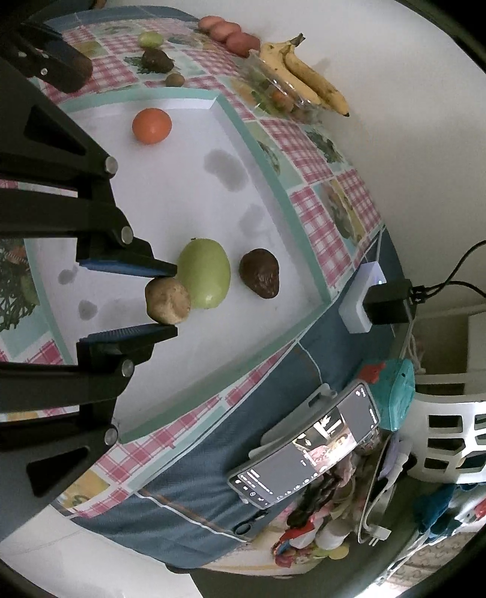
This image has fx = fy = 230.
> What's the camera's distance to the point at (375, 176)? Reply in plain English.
The point at (375, 176) sits about 37.5 cm away.
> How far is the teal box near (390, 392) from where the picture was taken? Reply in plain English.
Around 20.4 cm.
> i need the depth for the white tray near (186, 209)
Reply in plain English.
19.4 cm, roughly.
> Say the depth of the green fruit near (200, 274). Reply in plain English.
Its depth is about 15.5 cm.
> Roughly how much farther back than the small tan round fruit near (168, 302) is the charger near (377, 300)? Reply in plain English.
13.1 cm more distance.
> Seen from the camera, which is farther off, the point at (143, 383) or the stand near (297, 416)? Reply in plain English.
The stand near (297, 416) is deeper.
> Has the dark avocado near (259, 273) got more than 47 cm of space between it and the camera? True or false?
False.
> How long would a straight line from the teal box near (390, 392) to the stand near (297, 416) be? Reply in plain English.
Straight line: 11.7 cm.
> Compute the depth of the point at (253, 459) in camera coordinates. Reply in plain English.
Roughly 17.3 cm.
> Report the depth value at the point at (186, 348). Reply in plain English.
Estimated at 17.7 cm.
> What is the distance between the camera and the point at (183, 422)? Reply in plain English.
Depth: 16.8 cm.
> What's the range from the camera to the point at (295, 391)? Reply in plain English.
That's 22.6 cm.
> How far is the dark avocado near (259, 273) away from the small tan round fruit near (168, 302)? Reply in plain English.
Around 9.9 cm.
